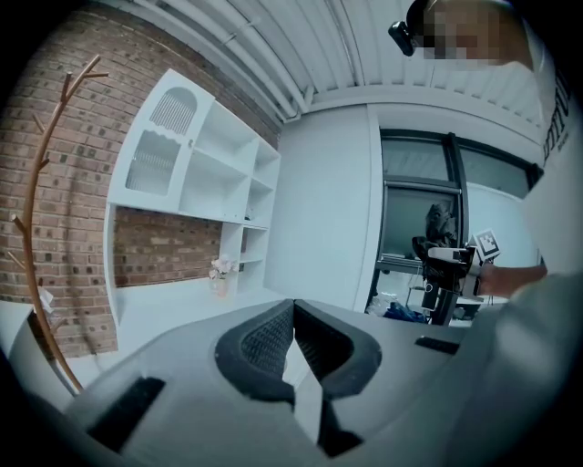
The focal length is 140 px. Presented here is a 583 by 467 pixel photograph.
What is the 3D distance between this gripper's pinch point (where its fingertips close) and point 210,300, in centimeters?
88.4

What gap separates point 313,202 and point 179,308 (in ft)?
4.111

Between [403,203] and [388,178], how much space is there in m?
0.314

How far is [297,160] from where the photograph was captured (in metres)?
1.364

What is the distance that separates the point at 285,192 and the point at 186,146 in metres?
1.011

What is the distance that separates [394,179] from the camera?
114.7 cm

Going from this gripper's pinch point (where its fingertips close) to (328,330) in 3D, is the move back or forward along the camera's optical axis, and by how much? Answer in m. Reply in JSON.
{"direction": "back", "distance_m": 0.041}

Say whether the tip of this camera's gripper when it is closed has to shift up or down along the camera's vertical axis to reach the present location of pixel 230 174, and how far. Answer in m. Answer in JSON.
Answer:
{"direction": "up", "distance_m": 0.440}

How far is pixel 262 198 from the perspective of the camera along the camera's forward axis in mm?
1118

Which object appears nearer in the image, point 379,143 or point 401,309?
point 379,143

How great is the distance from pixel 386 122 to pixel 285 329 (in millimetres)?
2018

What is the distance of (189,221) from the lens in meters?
0.802

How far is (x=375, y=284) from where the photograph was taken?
5.449ft

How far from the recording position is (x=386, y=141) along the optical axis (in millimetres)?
1334

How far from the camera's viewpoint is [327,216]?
1.177m

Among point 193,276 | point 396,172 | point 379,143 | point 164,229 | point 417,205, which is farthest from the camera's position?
point 396,172

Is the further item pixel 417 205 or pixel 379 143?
pixel 417 205

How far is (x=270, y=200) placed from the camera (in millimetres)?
1087

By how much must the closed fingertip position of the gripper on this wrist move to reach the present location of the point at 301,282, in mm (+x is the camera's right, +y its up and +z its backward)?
(73, -409, -1127)

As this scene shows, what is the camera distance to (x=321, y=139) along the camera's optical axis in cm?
126.3

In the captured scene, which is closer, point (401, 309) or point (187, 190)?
point (187, 190)

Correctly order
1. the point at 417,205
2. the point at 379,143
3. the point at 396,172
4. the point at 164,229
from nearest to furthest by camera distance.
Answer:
the point at 164,229 < the point at 379,143 < the point at 417,205 < the point at 396,172

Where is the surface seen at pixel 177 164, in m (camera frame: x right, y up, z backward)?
(-0.489, 0.290, -0.446)

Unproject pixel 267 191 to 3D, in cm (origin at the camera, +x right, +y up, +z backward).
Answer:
(-20.7, 33.9, -110.3)

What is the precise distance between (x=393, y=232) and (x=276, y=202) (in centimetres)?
128.1

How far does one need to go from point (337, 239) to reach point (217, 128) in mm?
1236

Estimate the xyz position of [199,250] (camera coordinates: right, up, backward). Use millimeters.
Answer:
(-675, -128, -881)
